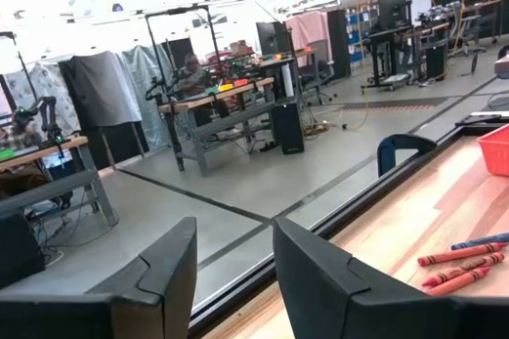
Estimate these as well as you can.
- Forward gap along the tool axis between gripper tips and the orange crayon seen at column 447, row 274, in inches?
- 6.5 inches
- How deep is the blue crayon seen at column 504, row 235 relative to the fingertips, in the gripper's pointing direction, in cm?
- 20.7 centimeters
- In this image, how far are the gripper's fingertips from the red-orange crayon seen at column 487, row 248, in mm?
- 366 millimeters
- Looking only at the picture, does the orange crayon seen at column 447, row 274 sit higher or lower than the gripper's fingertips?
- lower
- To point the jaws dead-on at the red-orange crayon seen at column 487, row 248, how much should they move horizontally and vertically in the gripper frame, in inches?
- right 11.2 inches, then down 5.1 inches
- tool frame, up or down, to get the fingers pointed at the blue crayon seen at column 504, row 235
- down
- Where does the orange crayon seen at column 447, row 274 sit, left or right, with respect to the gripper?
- right
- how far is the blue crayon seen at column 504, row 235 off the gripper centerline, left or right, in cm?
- right 31.3 centimeters
